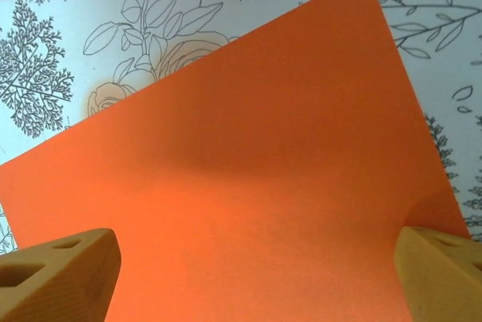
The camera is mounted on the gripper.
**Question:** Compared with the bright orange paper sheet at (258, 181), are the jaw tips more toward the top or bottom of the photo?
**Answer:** bottom

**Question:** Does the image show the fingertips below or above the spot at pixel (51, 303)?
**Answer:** above

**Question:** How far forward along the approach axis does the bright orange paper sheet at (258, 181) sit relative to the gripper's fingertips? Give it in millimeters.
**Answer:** 20 millimeters

